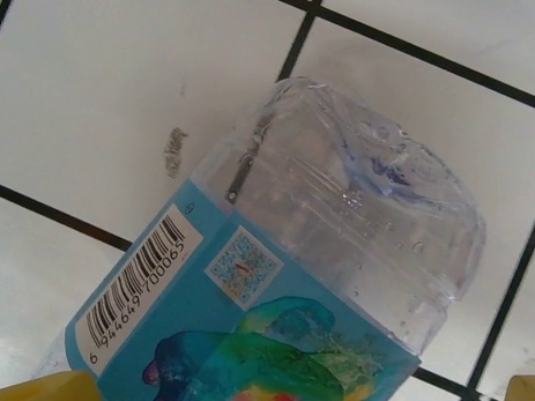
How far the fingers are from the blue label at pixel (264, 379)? 0.009 metres
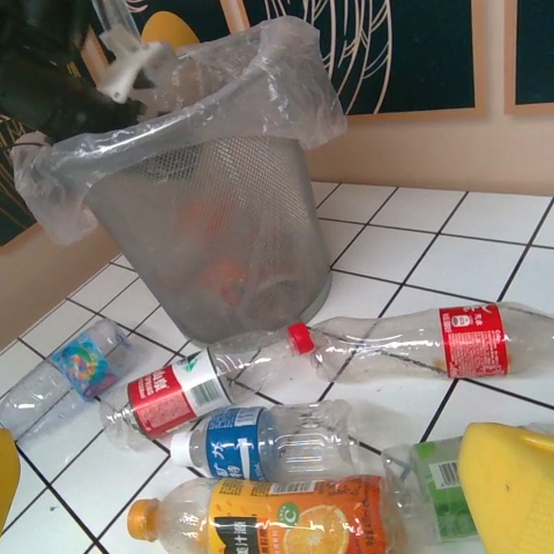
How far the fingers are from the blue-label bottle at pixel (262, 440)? 0.286 metres
